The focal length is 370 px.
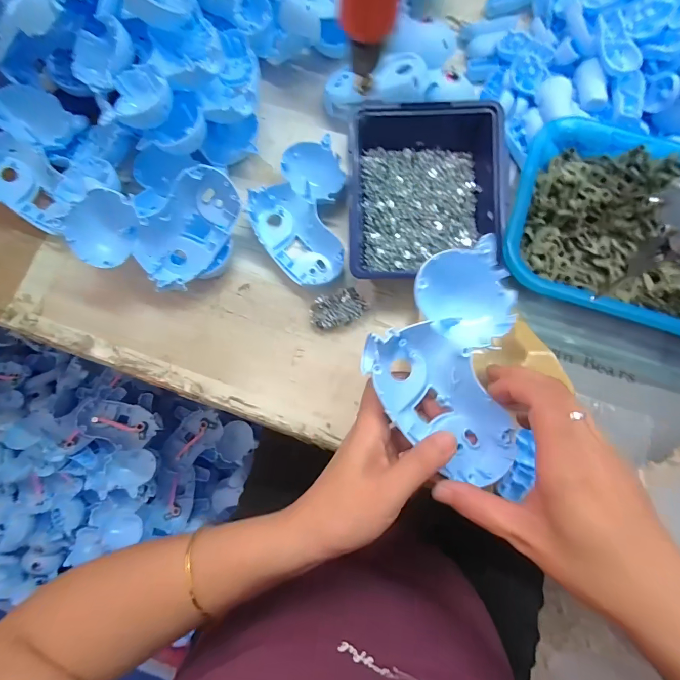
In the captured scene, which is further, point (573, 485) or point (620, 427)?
point (620, 427)

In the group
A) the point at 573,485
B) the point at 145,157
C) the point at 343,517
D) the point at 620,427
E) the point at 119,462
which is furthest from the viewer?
the point at 119,462

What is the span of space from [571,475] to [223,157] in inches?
16.89

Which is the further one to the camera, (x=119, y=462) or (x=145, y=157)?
(x=119, y=462)

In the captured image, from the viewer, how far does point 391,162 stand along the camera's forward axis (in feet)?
1.246

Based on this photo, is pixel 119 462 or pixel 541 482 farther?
pixel 119 462

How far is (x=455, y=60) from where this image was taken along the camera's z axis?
0.446 metres

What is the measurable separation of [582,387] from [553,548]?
208 millimetres

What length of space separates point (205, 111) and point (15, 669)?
0.447 metres

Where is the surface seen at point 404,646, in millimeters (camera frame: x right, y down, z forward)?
(42, 201, 241)

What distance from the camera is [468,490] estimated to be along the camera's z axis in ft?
0.760

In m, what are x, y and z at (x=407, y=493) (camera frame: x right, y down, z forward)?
(0.042, 0.095, 0.228)

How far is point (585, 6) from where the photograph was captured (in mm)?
374

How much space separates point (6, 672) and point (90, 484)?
480mm

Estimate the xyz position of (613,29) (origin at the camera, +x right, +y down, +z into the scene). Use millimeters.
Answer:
(267, -304, 359)

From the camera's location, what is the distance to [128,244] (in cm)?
35.8

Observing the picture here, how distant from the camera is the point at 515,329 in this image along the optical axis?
33.7 cm

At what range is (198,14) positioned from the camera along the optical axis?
0.384 meters

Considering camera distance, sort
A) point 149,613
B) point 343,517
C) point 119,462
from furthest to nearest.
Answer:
point 119,462
point 149,613
point 343,517

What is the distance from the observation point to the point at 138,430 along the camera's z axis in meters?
0.607

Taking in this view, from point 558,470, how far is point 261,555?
0.177 m

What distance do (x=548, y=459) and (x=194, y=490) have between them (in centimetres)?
66.2

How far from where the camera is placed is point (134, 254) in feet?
1.157
